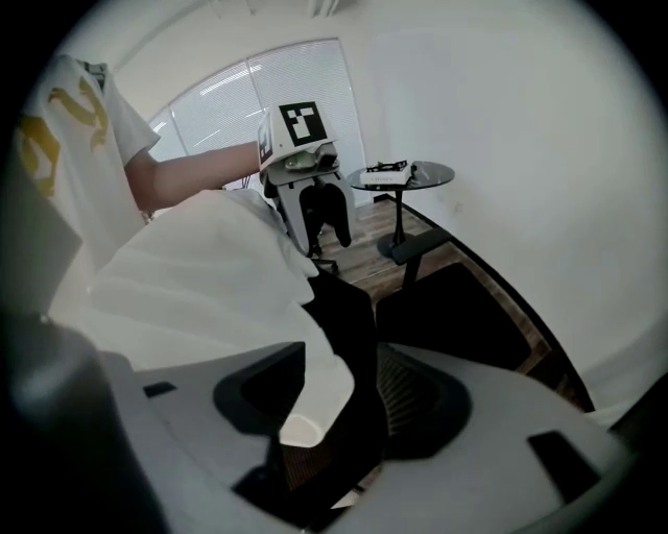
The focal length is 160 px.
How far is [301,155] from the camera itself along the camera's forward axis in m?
0.173

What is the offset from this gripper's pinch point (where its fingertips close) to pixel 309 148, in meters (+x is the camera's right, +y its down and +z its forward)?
(-0.028, -0.195, 0.059)

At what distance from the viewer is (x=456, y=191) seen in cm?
110.0

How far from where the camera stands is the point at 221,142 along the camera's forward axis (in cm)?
132.9

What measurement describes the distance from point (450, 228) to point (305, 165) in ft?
5.407

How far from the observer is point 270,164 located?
16.4cm

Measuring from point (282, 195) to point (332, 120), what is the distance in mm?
2260

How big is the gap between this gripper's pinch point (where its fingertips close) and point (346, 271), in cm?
134.5

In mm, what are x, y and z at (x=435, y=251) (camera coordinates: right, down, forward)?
(928, -121, 1356)

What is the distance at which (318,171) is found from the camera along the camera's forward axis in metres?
0.195

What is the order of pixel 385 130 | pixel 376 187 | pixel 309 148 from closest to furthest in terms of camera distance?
1. pixel 309 148
2. pixel 376 187
3. pixel 385 130

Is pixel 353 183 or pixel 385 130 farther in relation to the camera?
pixel 385 130

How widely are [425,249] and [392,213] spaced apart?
5.345 ft

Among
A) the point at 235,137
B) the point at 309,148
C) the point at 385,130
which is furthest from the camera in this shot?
the point at 385,130

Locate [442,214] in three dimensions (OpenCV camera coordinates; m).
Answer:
(1.047, -0.507, 1.382)

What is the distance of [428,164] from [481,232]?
68.9cm

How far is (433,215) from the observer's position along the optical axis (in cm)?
151.3

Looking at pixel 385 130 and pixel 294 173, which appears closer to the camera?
pixel 294 173

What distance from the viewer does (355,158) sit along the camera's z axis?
77.04 inches

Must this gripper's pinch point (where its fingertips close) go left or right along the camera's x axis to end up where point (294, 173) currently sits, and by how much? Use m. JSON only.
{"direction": "left", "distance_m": 0.048}

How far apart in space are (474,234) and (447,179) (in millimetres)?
642

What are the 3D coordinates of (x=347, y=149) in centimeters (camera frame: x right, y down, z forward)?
(12.3, -156.8, 186.9)

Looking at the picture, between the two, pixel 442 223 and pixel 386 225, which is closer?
pixel 442 223

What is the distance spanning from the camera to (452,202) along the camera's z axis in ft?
3.926

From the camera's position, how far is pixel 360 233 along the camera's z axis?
181.1cm

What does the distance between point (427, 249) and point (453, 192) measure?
3.554ft
